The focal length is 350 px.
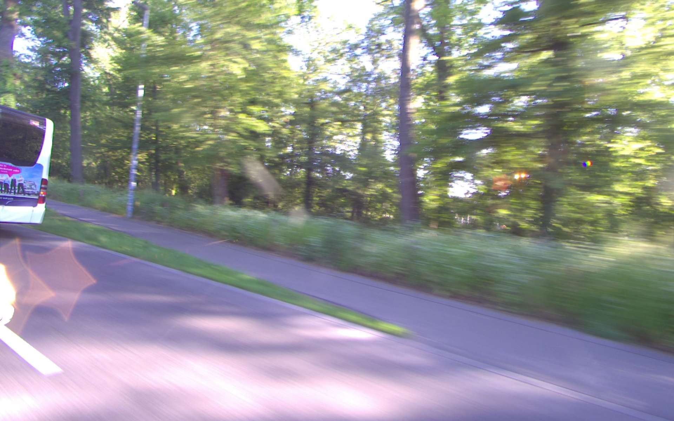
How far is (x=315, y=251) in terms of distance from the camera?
9.06m

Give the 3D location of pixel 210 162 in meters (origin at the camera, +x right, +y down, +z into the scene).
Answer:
(-4.27, -1.85, 11.53)

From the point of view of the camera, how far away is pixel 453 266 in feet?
24.0

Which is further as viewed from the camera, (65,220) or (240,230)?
(65,220)

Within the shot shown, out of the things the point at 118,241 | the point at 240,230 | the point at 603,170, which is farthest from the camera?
the point at 240,230

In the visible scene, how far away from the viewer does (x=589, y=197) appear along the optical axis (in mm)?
12266

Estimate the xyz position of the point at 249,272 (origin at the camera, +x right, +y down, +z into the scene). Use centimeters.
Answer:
(-196, 110, 758)

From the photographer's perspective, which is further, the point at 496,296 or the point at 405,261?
the point at 405,261

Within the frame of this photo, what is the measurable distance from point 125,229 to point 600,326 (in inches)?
514

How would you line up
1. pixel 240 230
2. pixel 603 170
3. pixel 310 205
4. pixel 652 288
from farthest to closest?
1. pixel 310 205
2. pixel 240 230
3. pixel 603 170
4. pixel 652 288

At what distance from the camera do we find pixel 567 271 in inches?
255

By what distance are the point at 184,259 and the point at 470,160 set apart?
25.0 ft

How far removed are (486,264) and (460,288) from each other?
69 centimetres

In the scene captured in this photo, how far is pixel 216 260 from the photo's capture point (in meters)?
8.50

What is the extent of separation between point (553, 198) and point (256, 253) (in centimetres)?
915

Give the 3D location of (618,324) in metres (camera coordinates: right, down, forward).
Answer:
(4.46, 1.60, 5.53)

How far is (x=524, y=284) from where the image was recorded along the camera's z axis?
6570 mm

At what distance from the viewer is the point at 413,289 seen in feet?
24.3

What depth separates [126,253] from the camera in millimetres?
8033

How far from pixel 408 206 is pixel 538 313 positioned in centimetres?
714

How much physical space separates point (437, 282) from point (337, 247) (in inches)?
101

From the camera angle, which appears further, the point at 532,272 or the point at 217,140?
the point at 217,140

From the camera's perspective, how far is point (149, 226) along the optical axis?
13.2m
